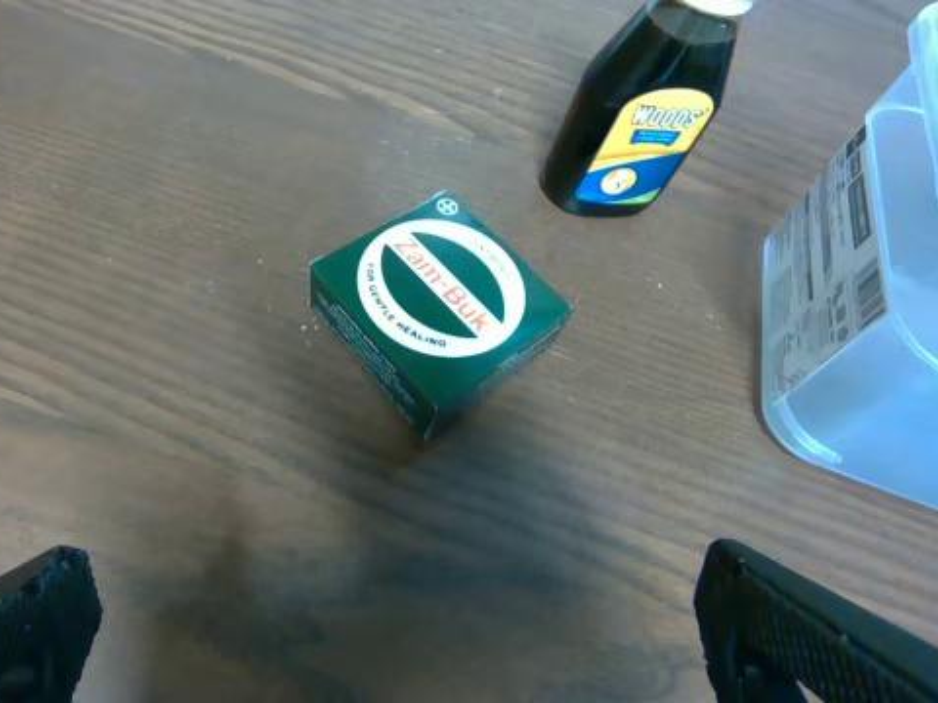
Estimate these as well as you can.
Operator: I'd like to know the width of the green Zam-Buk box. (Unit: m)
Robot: ~0.06 meters
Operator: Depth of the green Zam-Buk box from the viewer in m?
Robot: ~0.21 meters
